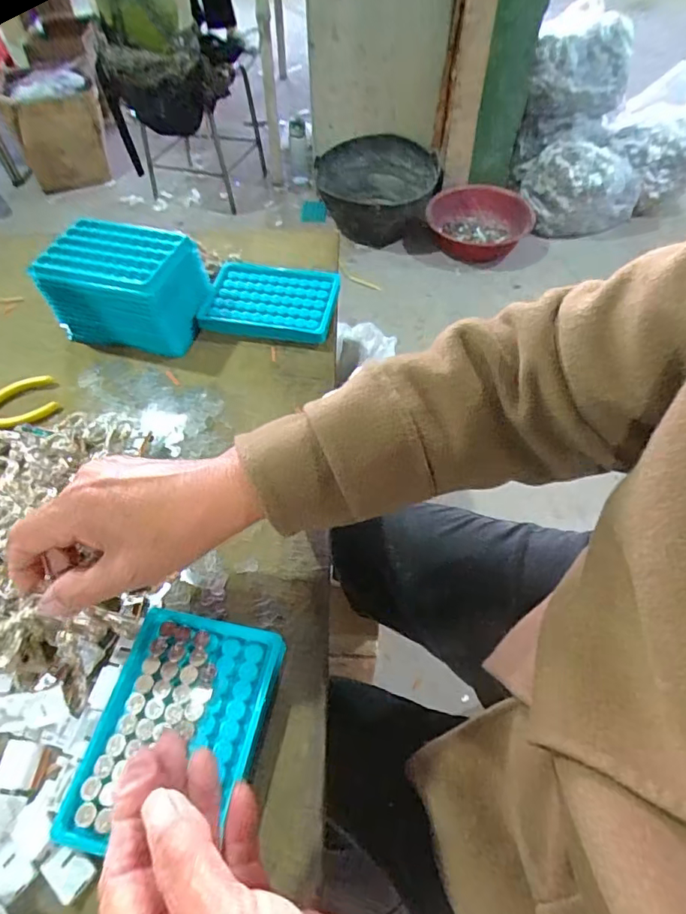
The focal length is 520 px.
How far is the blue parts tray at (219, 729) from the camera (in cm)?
31.4
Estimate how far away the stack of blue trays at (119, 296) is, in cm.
51.6
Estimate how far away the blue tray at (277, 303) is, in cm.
54.8
